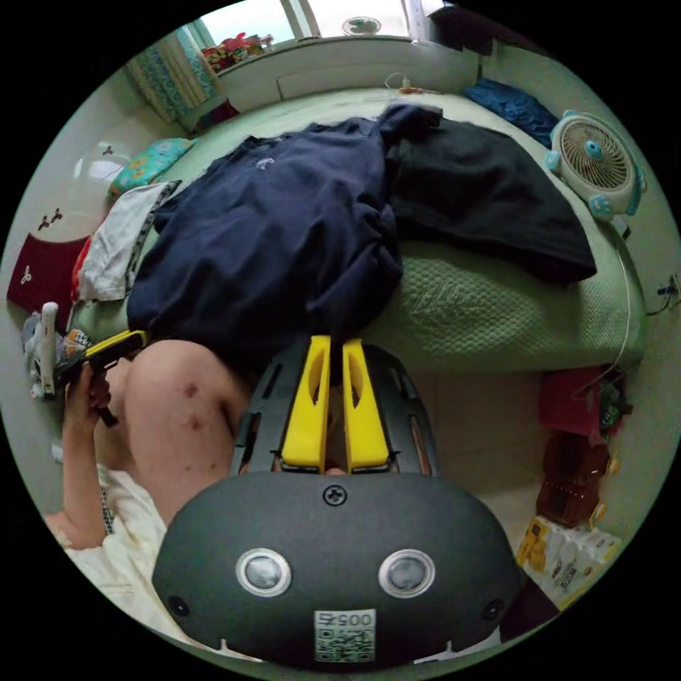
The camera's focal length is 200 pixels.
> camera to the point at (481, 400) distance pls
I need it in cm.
51.1 cm
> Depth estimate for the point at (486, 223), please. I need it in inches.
5.4 in
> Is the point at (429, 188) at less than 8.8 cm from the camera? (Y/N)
N
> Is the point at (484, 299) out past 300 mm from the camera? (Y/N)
N
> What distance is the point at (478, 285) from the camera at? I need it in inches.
6.1 in
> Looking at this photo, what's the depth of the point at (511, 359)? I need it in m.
0.172 m
